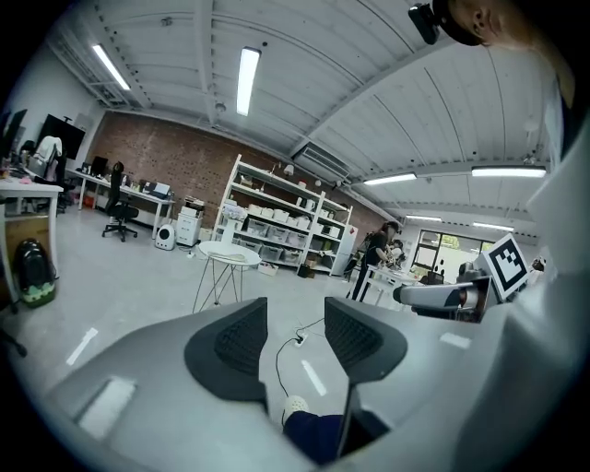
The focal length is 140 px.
Operator: Along the viewing direction, how far away is the spot at (x=321, y=251)?
Robot: 3.3 metres
Operator: Can you tell how far the spot at (x=262, y=284) is from the camera?
Robot: 2.1 metres
Operator: Can you see the table?
Robot: Yes
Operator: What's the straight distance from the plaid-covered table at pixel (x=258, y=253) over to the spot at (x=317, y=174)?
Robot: Plaid-covered table not visible
